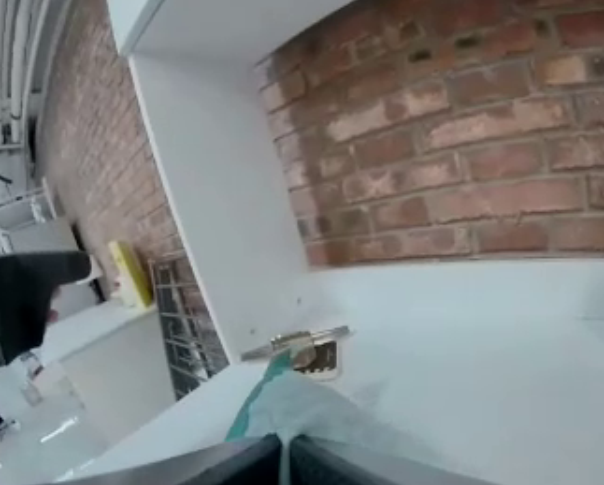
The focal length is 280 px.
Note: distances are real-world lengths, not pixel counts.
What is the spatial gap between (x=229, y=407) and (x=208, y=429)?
0.042 m

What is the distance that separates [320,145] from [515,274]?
0.414 metres

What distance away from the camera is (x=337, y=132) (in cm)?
54.0

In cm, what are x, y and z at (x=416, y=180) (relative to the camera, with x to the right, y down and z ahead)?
(19.6, -11.1, 47.8)

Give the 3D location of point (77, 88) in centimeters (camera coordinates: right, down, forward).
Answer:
(-122.2, -92.2, 127.0)

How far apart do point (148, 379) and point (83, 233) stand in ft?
5.069

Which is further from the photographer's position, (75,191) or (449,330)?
(75,191)

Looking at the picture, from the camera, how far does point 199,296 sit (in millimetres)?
1034

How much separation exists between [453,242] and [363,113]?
276 millimetres

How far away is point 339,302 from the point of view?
1.759 feet

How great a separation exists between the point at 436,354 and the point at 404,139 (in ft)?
1.152

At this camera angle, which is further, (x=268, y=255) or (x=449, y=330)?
(x=268, y=255)

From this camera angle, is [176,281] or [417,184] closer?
[417,184]

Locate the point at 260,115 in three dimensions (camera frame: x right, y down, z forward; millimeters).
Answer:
(-77, -247, 535)

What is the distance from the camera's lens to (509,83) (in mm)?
351

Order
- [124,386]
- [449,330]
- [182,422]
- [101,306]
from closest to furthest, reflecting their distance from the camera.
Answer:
[182,422] < [449,330] < [124,386] < [101,306]

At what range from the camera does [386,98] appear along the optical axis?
469 millimetres

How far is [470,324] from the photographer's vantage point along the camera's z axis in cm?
35.5

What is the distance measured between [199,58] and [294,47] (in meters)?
0.201

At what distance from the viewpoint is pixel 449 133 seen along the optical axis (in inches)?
16.73

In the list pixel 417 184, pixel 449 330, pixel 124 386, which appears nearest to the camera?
pixel 449 330

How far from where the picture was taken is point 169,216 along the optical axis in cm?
100.0

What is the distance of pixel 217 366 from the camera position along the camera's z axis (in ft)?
3.591
